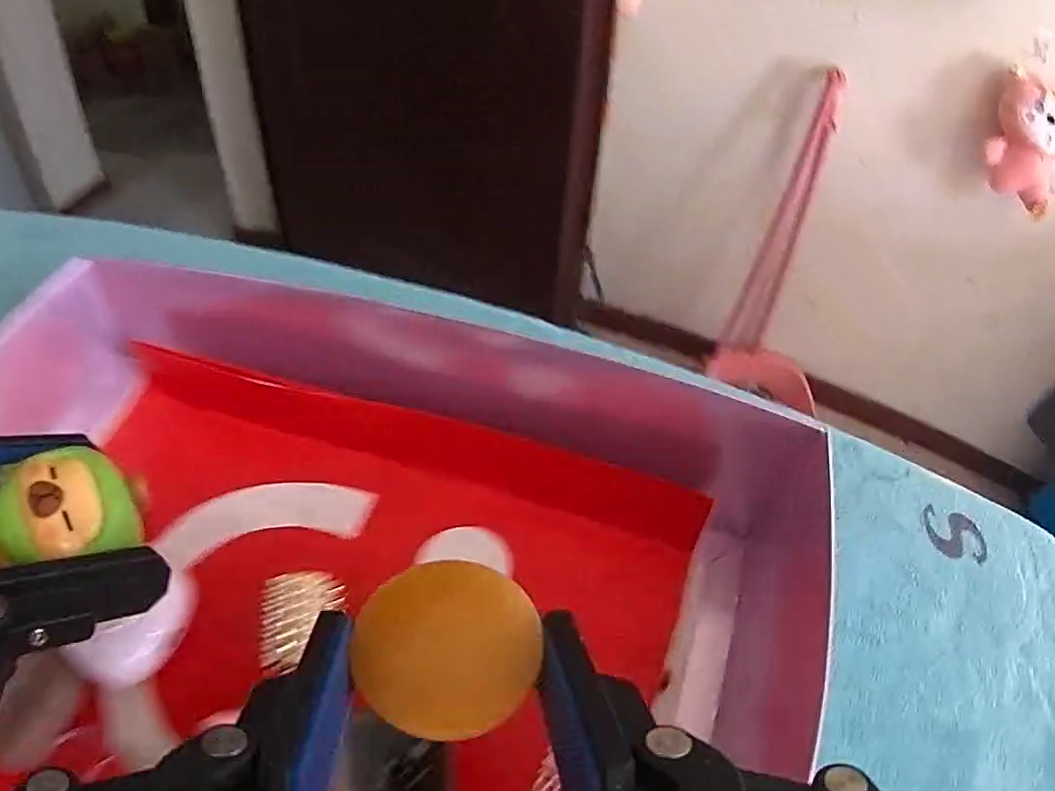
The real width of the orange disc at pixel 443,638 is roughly 3 cm.
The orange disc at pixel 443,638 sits 10 cm from the camera.
